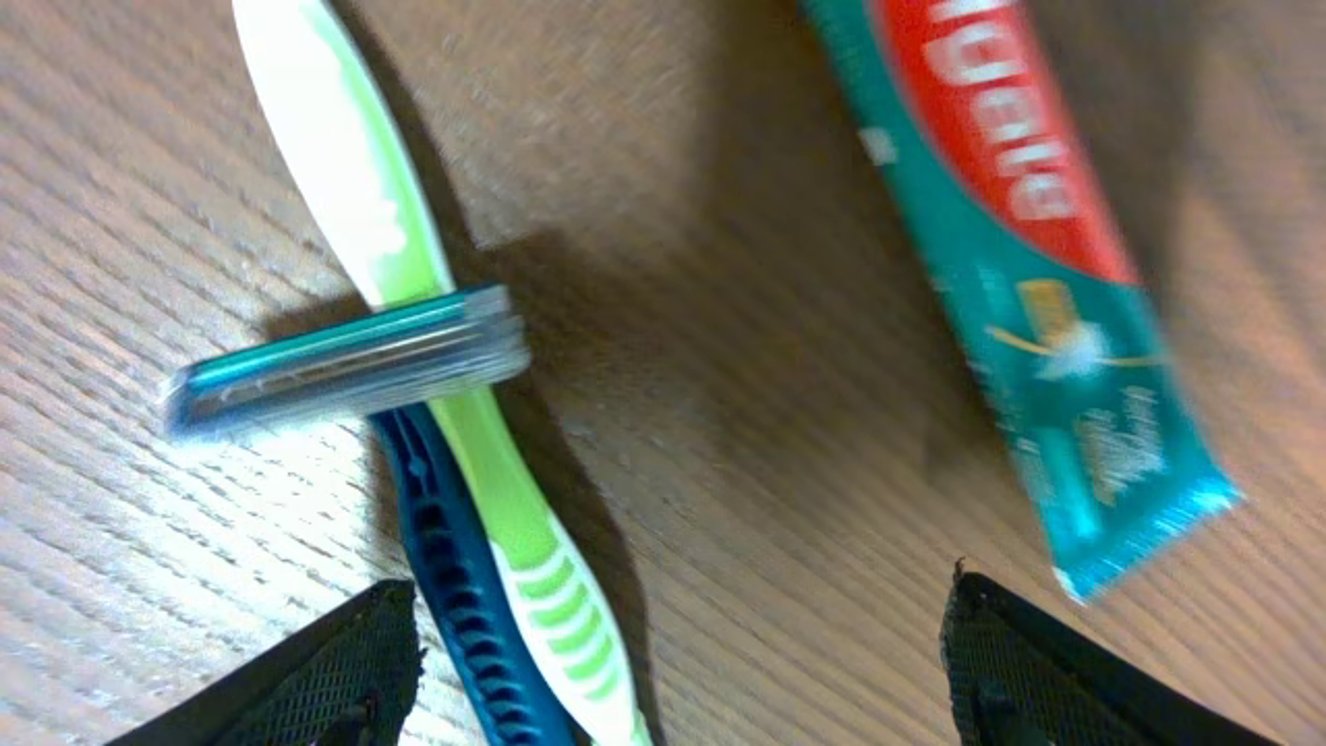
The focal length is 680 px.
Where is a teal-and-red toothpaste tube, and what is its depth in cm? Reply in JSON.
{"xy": [1026, 270], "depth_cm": 9.3}
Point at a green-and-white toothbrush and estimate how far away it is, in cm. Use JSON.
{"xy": [489, 461], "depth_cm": 9.4}
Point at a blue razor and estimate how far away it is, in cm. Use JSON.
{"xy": [342, 369], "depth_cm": 8.8}
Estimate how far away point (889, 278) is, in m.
0.107
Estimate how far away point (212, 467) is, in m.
0.098
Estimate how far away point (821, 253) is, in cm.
10.4
